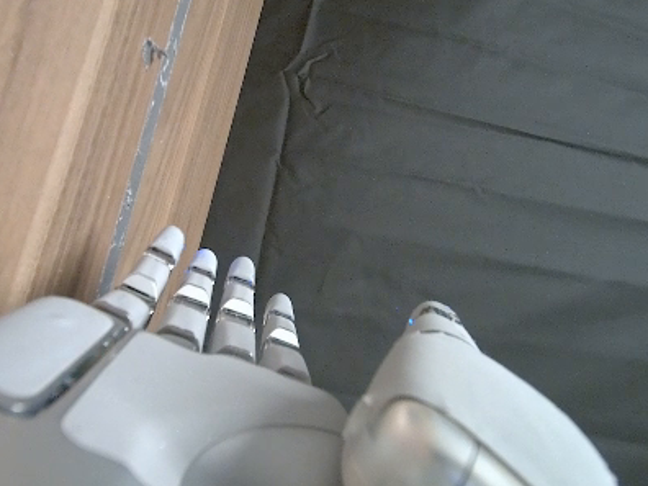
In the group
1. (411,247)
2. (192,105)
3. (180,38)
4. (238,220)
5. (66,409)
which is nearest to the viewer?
(66,409)

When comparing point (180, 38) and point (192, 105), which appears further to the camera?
point (192, 105)

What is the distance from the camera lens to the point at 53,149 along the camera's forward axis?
0.455ft

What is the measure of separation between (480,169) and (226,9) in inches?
15.43

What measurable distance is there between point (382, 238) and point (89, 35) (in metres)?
0.427

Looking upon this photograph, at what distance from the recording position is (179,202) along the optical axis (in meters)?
0.335

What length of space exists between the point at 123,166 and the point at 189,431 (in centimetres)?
19.1

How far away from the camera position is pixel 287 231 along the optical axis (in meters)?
0.506

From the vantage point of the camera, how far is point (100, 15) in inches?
6.09

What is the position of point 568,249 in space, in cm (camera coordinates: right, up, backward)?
(33.5, -1.2, -57.7)

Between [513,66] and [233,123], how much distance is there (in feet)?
1.352

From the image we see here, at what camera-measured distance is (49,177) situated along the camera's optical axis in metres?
0.140

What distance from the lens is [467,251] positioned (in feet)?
1.804

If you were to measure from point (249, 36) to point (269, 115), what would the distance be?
9.6cm

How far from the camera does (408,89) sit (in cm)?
56.6

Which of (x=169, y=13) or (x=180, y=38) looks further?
(x=180, y=38)

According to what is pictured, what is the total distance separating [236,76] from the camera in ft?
1.544

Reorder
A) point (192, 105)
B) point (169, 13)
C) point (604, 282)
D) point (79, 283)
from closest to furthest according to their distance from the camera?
point (79, 283)
point (169, 13)
point (192, 105)
point (604, 282)

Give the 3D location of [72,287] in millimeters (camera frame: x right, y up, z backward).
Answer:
(-134, -21, -174)

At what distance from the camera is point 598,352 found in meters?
0.569

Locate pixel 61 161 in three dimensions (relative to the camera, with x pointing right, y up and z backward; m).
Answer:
(-0.115, 0.033, -0.145)

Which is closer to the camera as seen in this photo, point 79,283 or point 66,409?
point 66,409

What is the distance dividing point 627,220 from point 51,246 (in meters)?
0.707
